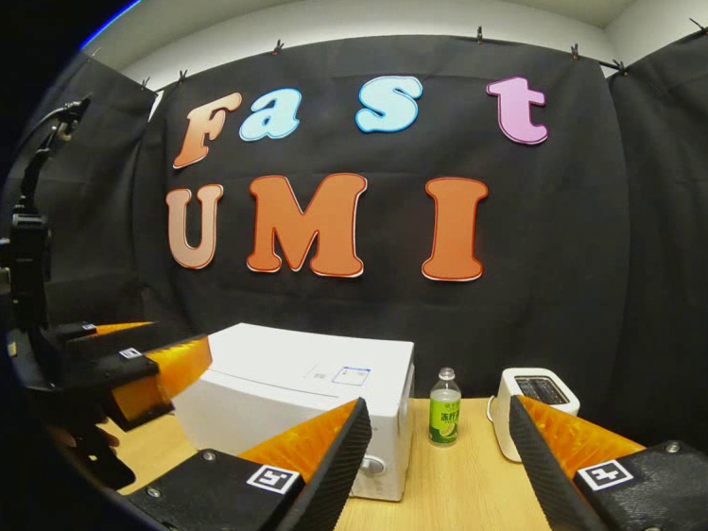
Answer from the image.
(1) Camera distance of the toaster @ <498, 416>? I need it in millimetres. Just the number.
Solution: 491
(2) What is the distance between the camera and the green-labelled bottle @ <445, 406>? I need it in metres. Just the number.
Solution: 0.468
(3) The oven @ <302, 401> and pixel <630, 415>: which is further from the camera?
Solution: pixel <630, 415>
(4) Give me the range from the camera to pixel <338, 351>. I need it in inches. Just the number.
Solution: 20.1
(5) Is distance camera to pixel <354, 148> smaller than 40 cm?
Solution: No
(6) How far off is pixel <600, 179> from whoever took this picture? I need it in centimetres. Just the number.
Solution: 58.8
